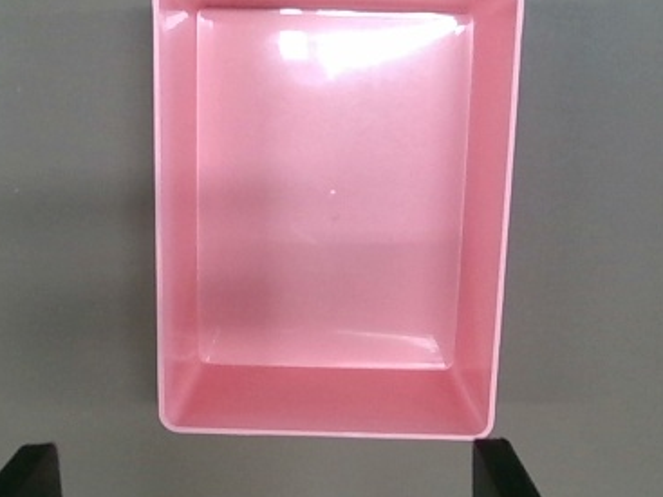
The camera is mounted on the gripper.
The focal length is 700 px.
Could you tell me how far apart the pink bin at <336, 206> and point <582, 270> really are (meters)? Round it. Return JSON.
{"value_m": 0.21}
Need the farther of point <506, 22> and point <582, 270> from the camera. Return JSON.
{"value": "point <582, 270>"}
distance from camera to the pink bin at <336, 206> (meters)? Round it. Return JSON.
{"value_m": 0.57}
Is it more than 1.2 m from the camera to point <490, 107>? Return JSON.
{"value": false}
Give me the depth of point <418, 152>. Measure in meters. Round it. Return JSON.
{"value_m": 0.56}
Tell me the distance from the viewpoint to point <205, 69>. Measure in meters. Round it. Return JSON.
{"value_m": 0.55}
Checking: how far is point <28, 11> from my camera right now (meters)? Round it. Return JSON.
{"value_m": 0.53}
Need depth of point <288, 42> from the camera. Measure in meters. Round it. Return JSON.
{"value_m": 0.54}
